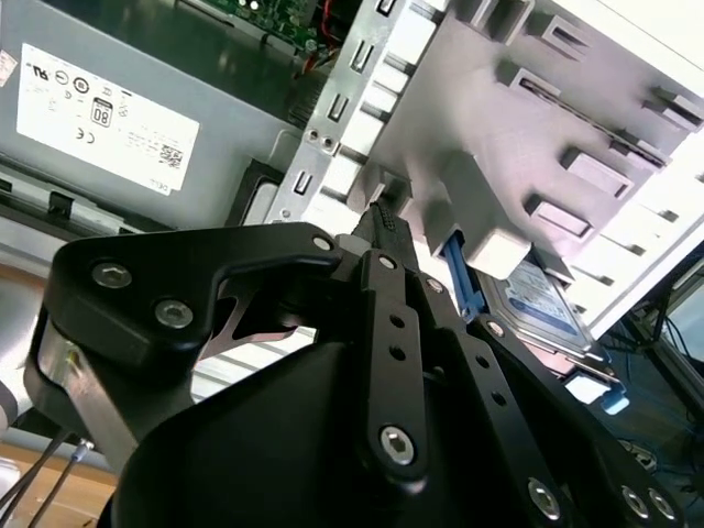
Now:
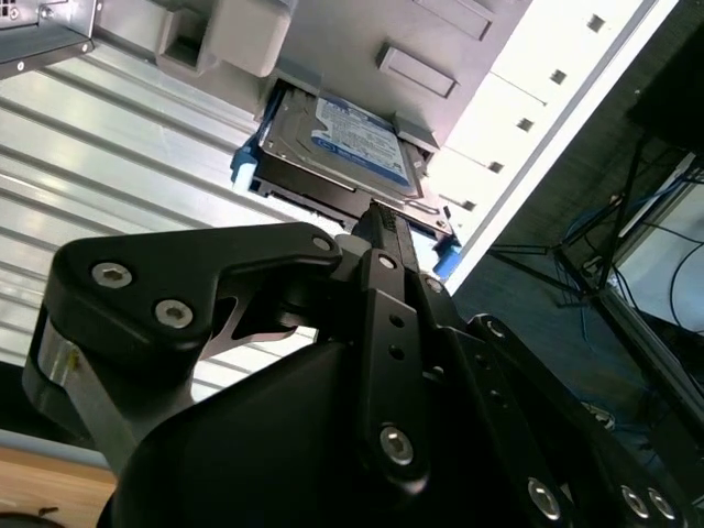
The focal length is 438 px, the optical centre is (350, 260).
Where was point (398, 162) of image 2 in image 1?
[559, 305]
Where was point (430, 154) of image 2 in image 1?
[568, 284]
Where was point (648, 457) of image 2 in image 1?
[690, 498]
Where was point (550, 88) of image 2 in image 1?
[663, 226]
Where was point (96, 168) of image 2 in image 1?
hidden
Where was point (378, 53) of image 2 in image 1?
[527, 202]
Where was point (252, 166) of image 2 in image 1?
hidden
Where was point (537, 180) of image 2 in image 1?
[642, 292]
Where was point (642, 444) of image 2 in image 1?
[684, 486]
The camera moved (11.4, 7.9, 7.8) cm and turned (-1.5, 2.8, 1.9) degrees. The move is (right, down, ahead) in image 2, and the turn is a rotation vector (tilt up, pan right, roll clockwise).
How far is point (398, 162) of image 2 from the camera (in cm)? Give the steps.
Same point in image 1: (559, 305)
Lens distortion: small
Corrected for the turn = (559, 305) rotated by (1.5, -2.8, -1.9) degrees = (534, 286)
Shift in x = 534 - 398 = 136 px
Pixels from centre = 534 - 350 = 184 px
Depth = (focal length · move right - pixels from centre · move ahead) / shift = (438 · 11.4 - 184 · 7.8) / 136 = (4993.2 - 1435.2) / 136 = 3558 / 136 = 26.2 cm
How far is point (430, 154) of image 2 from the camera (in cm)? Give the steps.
Same point in image 1: (568, 284)
Lens distortion: small
Corrected for the turn = (568, 284) rotated by (1.5, -2.8, -1.9) degrees = (542, 265)
Shift in x = 542 - 430 = 112 px
Pixels from centre = 542 - 350 = 192 px
Depth = (focal length · move right - pixels from centre · move ahead) / shift = (438 · 11.4 - 192 · 7.8) / 112 = (4993.2 - 1497.6) / 112 = 3495.6 / 112 = 31.2 cm
